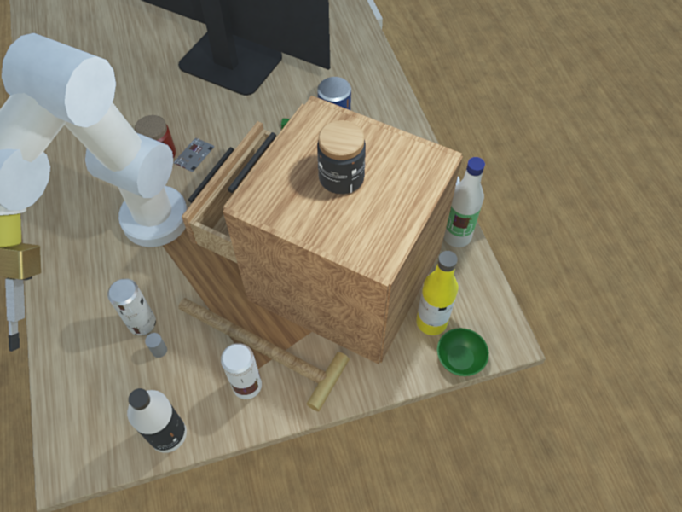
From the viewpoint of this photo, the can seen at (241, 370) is 1.1 meters away.
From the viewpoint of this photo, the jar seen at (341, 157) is 0.9 meters away.
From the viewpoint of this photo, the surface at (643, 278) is 2.1 meters away.
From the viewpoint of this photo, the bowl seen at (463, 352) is 1.2 meters away.
